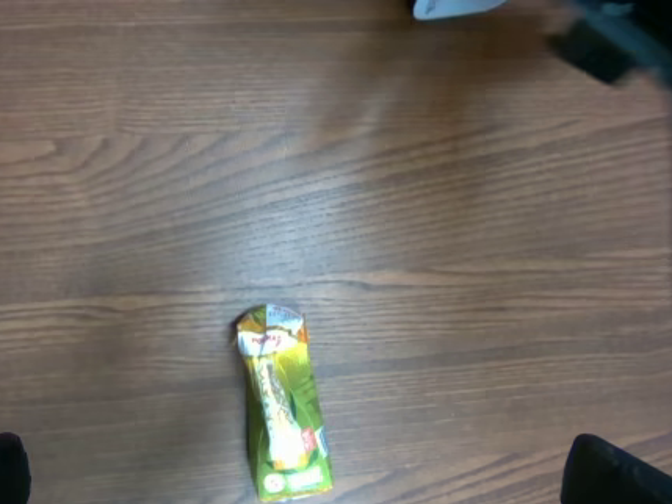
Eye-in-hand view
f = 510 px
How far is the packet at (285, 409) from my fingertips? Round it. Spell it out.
Twenty-seven centimetres.
